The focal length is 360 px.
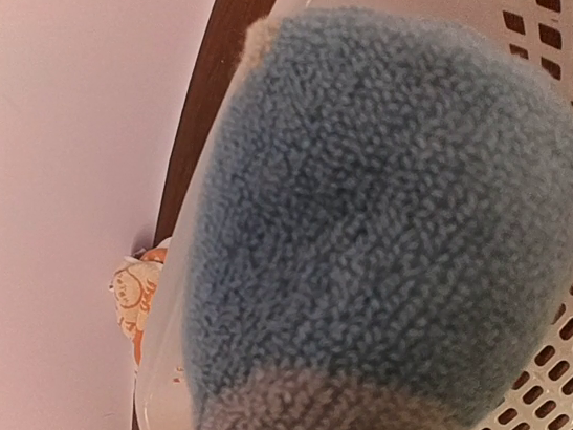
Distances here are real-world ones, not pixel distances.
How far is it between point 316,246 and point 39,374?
0.542 metres

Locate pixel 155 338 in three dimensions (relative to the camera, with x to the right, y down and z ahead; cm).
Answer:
(-6.1, 5.8, 15.3)

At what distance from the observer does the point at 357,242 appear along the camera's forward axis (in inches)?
2.57

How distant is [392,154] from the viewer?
0.210 ft

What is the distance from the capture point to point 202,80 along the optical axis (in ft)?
1.119

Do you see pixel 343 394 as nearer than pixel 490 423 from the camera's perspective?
Yes

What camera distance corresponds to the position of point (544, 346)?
0.376 feet

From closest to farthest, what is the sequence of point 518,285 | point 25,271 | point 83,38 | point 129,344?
point 518,285, point 83,38, point 25,271, point 129,344

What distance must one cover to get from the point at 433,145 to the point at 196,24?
0.377 m

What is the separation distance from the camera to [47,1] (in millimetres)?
248

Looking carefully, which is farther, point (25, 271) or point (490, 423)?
point (25, 271)

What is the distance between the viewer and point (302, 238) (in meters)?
0.068

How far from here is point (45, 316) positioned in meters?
0.376

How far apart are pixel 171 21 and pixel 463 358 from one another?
1.308ft

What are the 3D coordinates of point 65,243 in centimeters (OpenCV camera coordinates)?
(-26.1, 3.4, 36.3)

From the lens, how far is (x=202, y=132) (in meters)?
0.333

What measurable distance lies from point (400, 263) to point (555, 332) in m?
0.110

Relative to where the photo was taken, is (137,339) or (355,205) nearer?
(355,205)

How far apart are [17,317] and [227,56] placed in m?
0.403

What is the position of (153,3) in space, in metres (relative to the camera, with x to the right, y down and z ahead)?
(-0.140, -0.226, 0.315)

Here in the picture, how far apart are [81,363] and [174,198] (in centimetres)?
30.8

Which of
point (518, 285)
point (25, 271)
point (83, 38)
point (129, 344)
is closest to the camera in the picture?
point (518, 285)

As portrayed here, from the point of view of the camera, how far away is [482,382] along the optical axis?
0.201 feet
